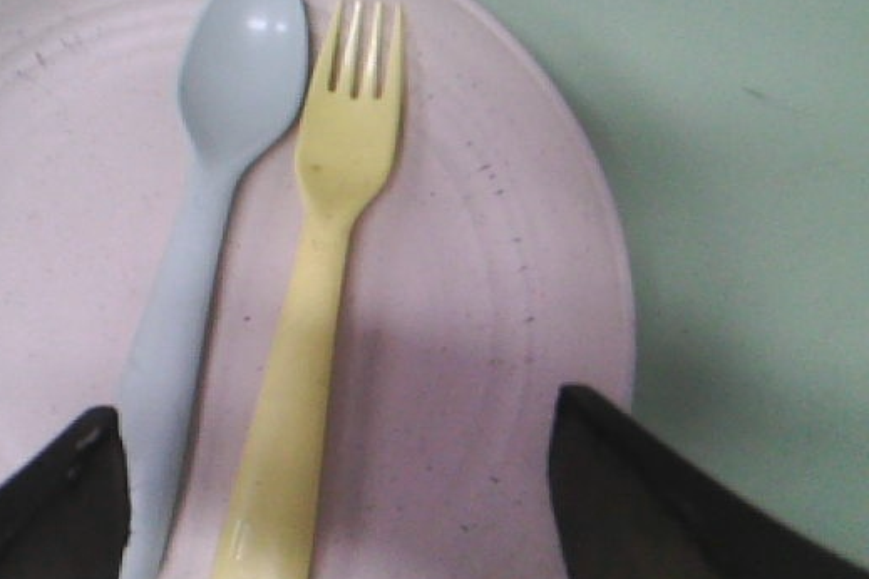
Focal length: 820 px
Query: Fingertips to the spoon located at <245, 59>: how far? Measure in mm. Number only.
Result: 128
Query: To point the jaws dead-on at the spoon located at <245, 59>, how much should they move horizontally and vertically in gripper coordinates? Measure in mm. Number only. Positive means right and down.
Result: -27, -38
